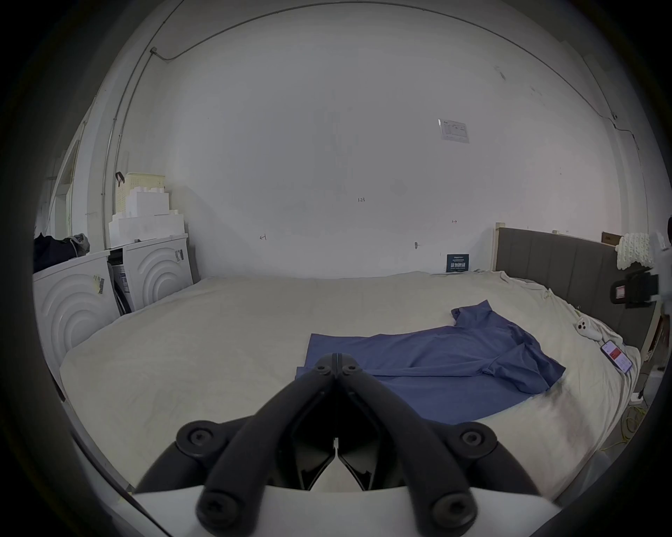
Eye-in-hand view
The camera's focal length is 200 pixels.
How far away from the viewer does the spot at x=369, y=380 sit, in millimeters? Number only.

80

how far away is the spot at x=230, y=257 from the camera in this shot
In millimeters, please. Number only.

1287

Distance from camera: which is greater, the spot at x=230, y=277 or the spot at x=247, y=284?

spot at x=230, y=277

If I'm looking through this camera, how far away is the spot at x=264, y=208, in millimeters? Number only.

1188

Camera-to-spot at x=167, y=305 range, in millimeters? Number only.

719

